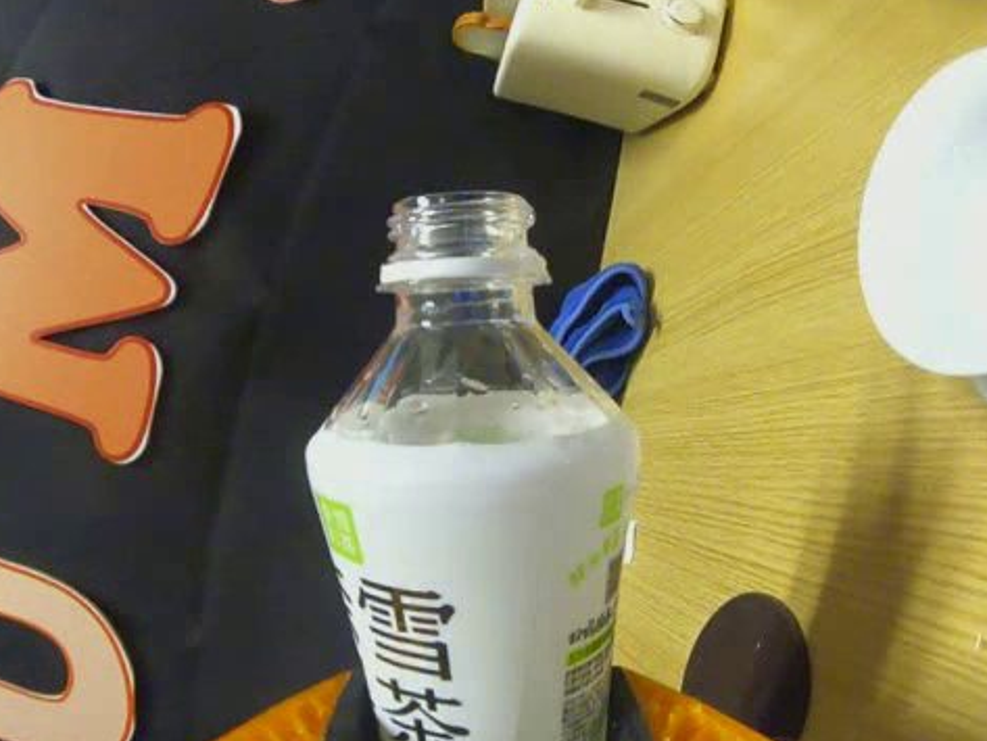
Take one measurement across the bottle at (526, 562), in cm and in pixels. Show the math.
True size ≈ 4.5 cm
Edge pixels: (345, 603), (626, 540)
Size in the image = sqrt((626 - 345)^2 + (603 - 540)^2) = 288 px
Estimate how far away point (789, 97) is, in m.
0.29
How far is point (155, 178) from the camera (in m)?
0.51
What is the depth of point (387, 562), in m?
0.09
